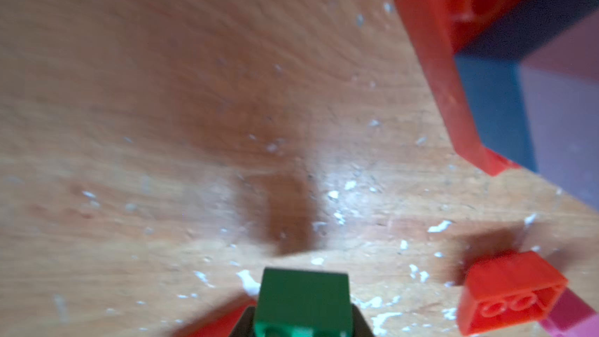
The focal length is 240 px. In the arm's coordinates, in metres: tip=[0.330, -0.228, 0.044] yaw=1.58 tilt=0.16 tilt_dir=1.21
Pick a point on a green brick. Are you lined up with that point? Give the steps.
Green brick: pixel (303, 292)
Spot straight below the gripper: (298, 316)
Error right in the image ≈ 0.002 m
Error up in the image ≈ 0.015 m
Image right, in the arm's axes = (cos(yaw), sin(yaw)) = (cos(1.58), sin(1.58)) = (-0.009, 1.000)
Image up, in the arm's axes = (-sin(yaw), cos(yaw)) = (-1.000, -0.009)
Move = error right × image right + error up × image up = 0.002 × (-0.009, 1.000) + 0.015 × (-1.000, -0.009) = (-0.015, 0.002) m
Target = tip + move = (0.330, -0.228) + (-0.015, 0.002) = (0.315, -0.226) m
Length of the move = √((-0.015)² + 0.002²) = 0.015 m
Lined up (within 0.02 m)? 0.015 < 0.02, so yes
